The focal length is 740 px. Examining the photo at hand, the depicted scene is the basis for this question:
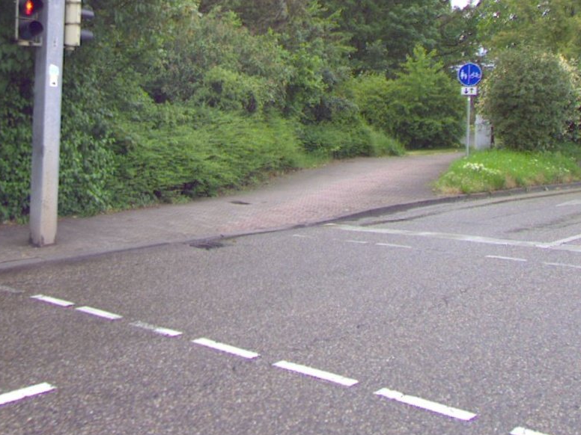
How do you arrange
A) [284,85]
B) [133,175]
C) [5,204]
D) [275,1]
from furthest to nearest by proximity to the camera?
1. [275,1]
2. [284,85]
3. [133,175]
4. [5,204]

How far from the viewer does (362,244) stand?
997 centimetres

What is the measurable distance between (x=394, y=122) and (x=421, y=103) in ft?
5.39

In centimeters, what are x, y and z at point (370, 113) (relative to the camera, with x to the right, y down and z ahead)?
(391, -507, 3885)

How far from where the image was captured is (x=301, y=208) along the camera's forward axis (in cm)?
1342

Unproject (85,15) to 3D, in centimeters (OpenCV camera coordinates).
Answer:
(-304, -291, 1064)

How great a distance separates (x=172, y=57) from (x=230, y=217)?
8.49 meters

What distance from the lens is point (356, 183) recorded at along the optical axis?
60.1ft

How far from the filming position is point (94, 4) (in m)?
10.6

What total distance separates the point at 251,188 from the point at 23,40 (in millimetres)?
8972

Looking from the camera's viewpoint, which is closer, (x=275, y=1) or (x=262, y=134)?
(x=262, y=134)

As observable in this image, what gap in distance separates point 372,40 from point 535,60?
3209cm

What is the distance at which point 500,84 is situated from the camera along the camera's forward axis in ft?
77.6

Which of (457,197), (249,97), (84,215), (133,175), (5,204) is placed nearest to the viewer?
(5,204)

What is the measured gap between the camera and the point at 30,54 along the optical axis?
9.28m

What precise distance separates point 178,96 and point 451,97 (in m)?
24.7

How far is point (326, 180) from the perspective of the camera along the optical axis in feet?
62.8

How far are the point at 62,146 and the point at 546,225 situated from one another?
7.48 m

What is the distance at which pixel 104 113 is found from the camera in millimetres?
12209

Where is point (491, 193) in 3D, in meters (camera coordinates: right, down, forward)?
(4.28, -0.58, 17.58)

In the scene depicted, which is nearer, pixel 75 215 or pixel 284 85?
pixel 75 215

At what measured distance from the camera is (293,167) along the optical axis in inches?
916

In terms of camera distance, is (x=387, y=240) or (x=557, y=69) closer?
(x=387, y=240)
